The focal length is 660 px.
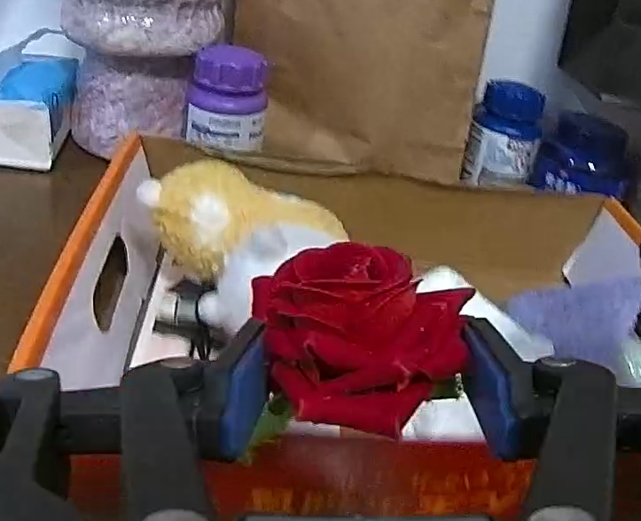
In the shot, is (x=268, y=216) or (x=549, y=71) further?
(x=549, y=71)

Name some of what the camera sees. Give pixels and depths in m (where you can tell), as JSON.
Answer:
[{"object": "tissue box", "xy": [8, 111], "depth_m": 0.456}, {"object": "red rose bloom", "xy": [358, 315], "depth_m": 0.136}, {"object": "brown paper bag", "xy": [367, 22], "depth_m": 0.481}, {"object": "orange-edged box", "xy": [83, 253], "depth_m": 0.290}, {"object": "yellow-and-white plush toy", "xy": [234, 222]}]

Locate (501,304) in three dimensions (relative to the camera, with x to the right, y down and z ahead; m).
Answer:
(0.121, 0.031, 0.436)

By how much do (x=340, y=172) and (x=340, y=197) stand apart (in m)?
0.019

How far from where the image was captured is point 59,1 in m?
0.566

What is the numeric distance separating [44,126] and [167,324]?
23.5cm

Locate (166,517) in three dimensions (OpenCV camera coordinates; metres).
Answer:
(-0.017, 0.028, 0.066)

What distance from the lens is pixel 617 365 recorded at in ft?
0.976

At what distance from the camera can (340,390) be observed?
0.130m

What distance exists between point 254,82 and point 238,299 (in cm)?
26.6

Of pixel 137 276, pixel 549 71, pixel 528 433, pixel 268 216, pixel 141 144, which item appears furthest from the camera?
pixel 549 71

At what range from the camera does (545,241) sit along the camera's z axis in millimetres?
454

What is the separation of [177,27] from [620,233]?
0.348 m

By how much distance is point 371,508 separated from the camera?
0.808ft

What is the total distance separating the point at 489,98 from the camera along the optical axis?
537mm

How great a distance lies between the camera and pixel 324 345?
0.434ft

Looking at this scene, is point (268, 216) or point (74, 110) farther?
point (74, 110)

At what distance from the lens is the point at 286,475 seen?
0.234 m
